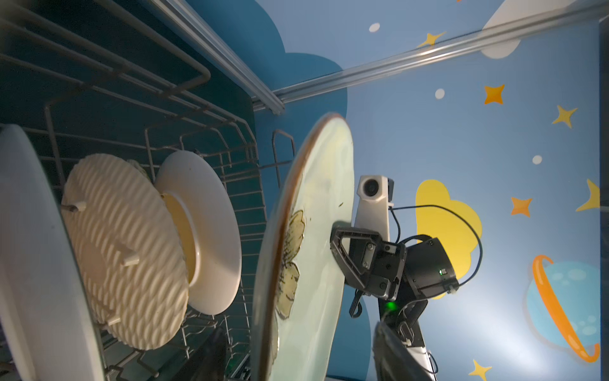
Query: With 5 cm more along my pointing direction, would I still be short of the outermost white plate at pixel (x=305, y=284)?
Result: Yes
